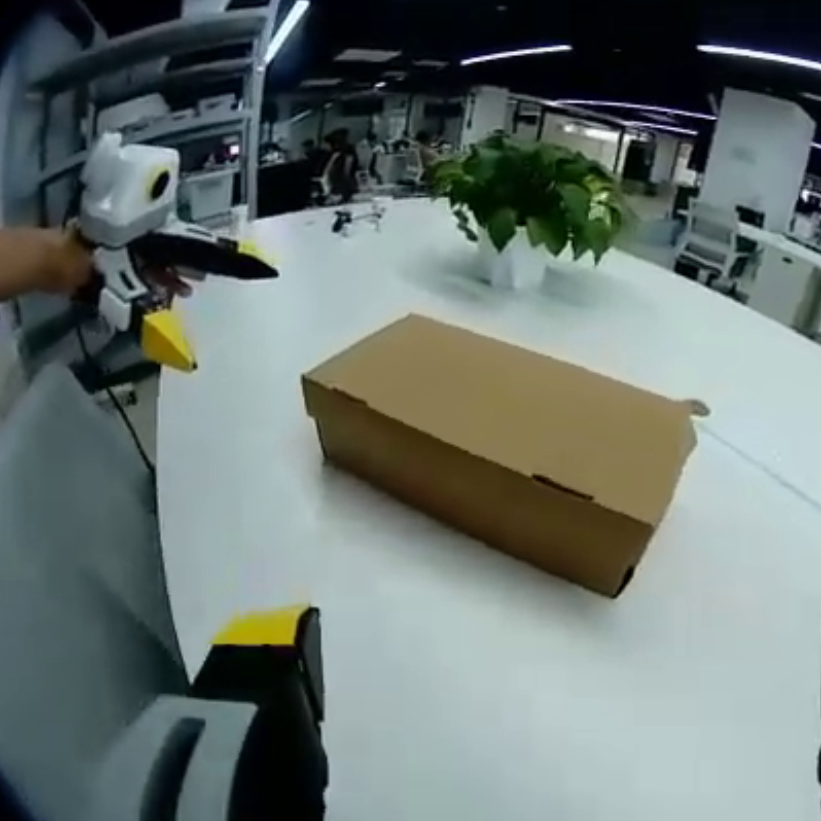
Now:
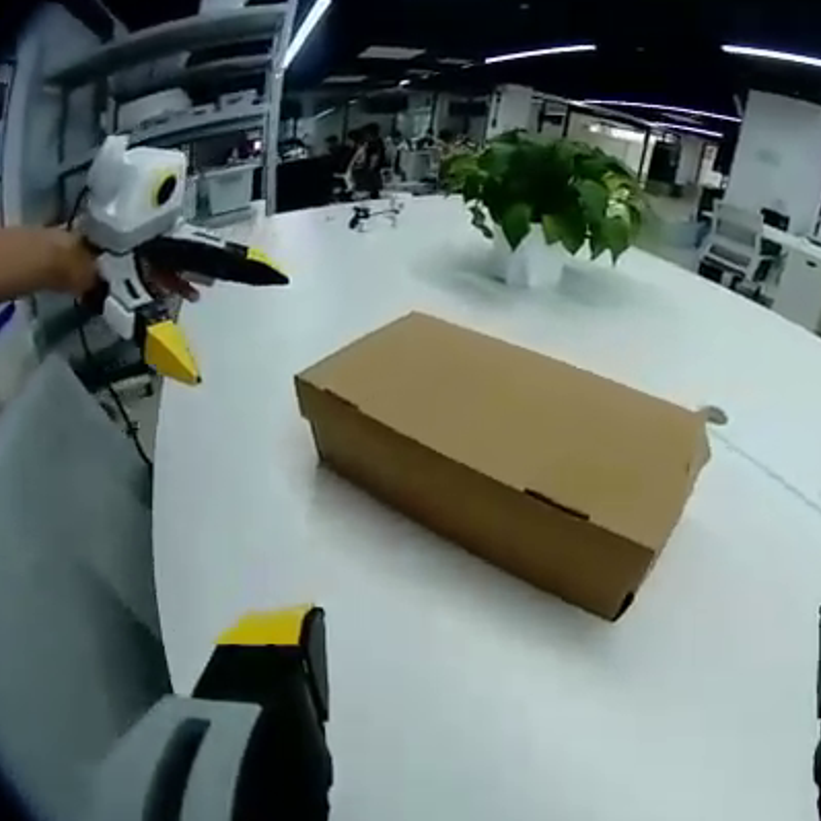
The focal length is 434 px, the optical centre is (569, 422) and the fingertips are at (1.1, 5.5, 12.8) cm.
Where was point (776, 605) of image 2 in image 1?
[767, 585]
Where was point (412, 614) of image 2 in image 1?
[423, 601]
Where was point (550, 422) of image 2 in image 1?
[550, 415]
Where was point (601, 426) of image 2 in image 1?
[597, 418]
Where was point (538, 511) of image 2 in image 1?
[544, 495]
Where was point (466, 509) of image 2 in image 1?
[472, 497]
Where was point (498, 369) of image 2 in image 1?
[498, 367]
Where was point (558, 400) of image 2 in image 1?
[556, 394]
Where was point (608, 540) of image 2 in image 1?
[612, 519]
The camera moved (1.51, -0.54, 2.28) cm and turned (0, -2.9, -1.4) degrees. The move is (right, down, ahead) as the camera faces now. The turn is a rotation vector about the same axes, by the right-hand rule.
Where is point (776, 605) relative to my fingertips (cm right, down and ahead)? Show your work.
Match in image 1: (767, 585)
Lens distortion: too large to triangulate
Depth by eye ≈ 29.8 cm
Right of the camera ≈ 16.7 cm
Down from the camera ≈ 14.8 cm
Offset = (right, down, depth) − fingertips = (16.7, 14.8, 29.8) − (1.1, 5.5, 12.8) = (15.6, 9.3, 17.0) cm
Between the fingers? no
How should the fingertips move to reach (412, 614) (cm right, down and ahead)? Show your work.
Match in image 1: (423, 601)
Lens distortion: too large to triangulate
Depth by eye ≈ 25.5 cm
Right of the camera ≈ -10.4 cm
Down from the camera ≈ 12.7 cm
Offset = (right, down, depth) − fingertips = (-10.4, 12.7, 25.5) − (1.1, 5.5, 12.8) = (-11.5, 7.2, 12.7) cm
Between the fingers? no
